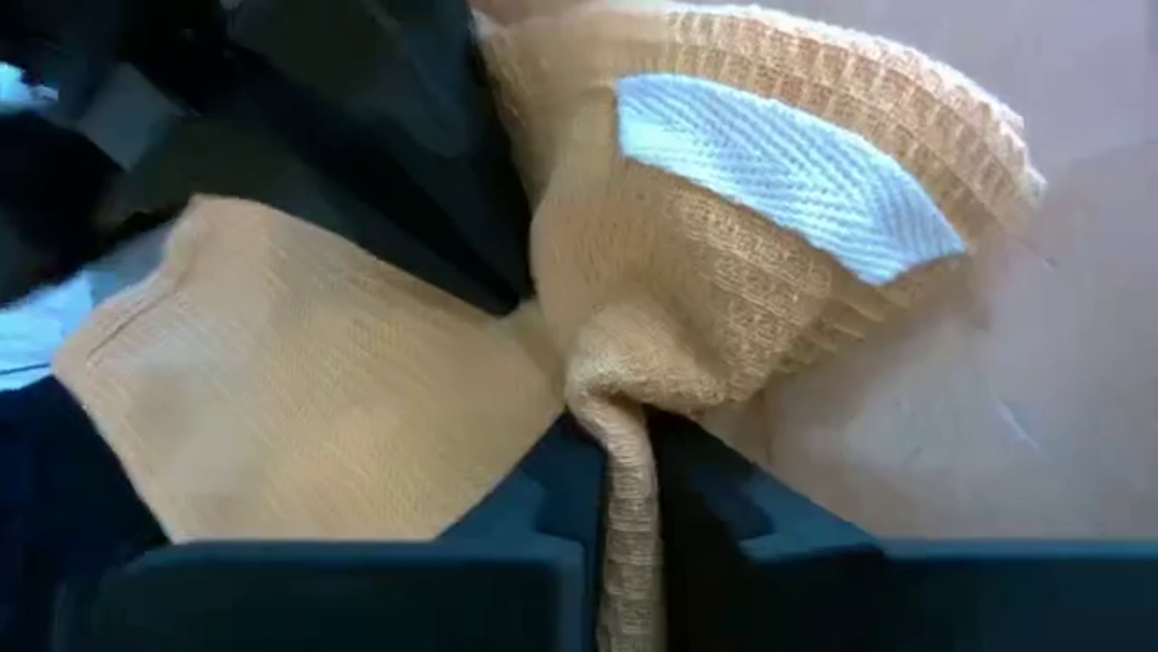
How long is the cloth at (730, 138) please? I need it in inches. No need to be exact. Write numbers in words. -> Two inches
The cloth at (730, 138) is how far from the camera? I need it in inches. No need to be exact. Write numbers in words. -> Four inches
